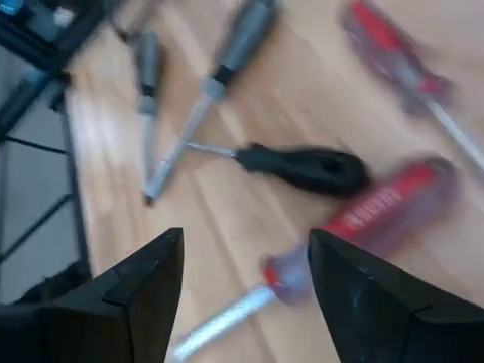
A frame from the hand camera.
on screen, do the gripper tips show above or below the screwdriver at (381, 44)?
below
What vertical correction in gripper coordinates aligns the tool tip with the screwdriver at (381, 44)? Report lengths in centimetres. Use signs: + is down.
-6.5
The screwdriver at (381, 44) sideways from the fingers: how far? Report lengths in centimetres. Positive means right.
8.5
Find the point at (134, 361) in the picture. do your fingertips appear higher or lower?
higher
